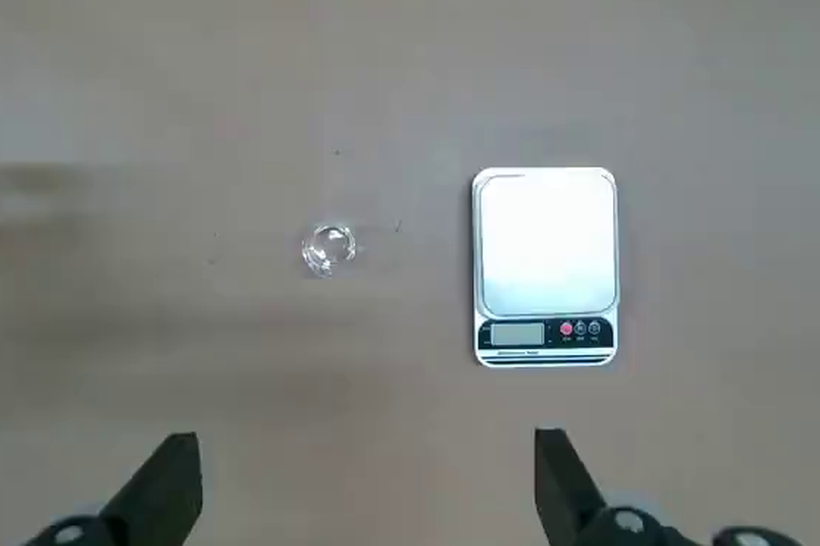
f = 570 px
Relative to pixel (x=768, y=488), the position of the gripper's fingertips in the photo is higher.
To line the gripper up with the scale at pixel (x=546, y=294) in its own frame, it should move 15 centimetres to the right and 5 centimetres down.
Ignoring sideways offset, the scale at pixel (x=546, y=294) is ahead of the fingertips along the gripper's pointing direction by 41 centimetres.
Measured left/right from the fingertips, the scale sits 15 centimetres to the right.
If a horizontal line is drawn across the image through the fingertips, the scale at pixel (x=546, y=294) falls above it.
